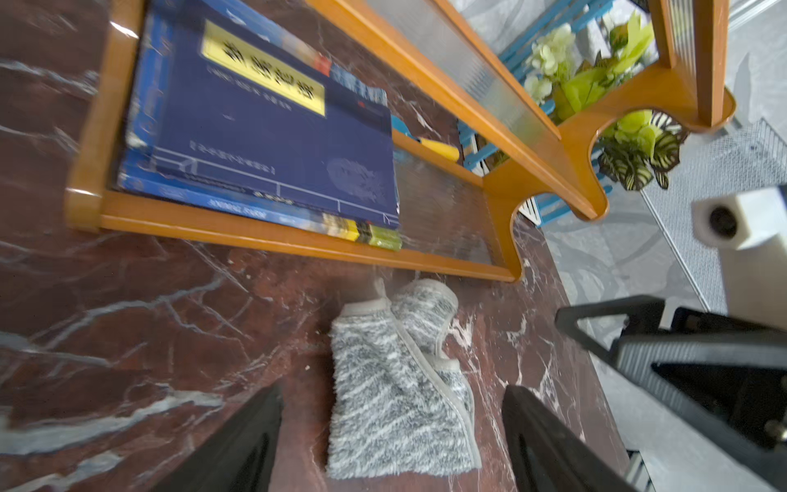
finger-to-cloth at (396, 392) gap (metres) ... 0.13
